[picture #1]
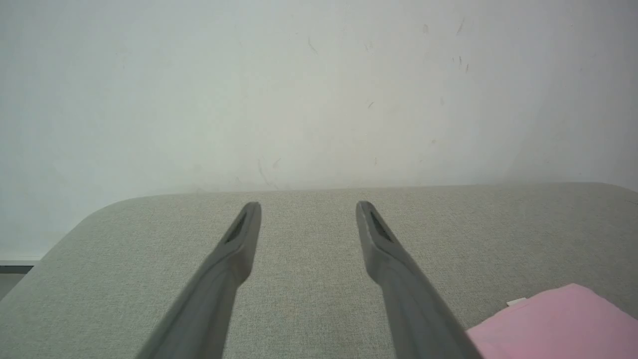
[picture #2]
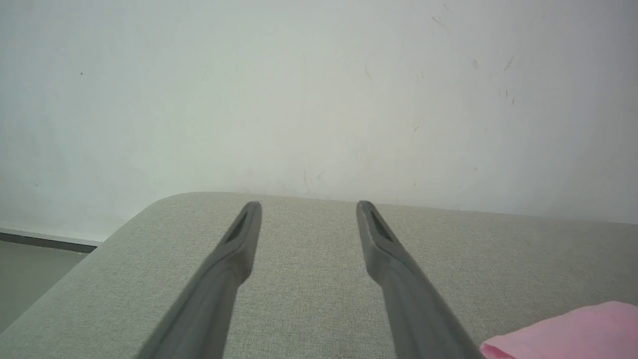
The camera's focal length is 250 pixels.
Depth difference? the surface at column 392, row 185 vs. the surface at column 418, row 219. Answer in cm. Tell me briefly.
Something like 17.3 cm.
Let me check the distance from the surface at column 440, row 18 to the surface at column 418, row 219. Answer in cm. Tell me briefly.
Somewhere around 36.3 cm.
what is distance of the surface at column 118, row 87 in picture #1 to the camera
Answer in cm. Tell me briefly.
Close to 45.7 cm.
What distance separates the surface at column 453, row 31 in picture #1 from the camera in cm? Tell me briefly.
Somewhere near 43.1 cm.
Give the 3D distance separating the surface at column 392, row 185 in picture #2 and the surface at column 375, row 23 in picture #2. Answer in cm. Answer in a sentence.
It's about 34.7 cm.
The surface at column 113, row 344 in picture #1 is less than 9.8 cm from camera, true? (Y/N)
N
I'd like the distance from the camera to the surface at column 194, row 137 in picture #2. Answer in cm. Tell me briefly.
59.2 cm from the camera.
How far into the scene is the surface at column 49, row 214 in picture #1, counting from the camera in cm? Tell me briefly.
60.5 cm or so.
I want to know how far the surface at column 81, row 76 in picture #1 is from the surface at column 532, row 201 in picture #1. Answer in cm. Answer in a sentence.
It's about 84.6 cm.
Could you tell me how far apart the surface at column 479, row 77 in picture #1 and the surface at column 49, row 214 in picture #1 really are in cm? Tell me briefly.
Best guess: 105.7 cm.
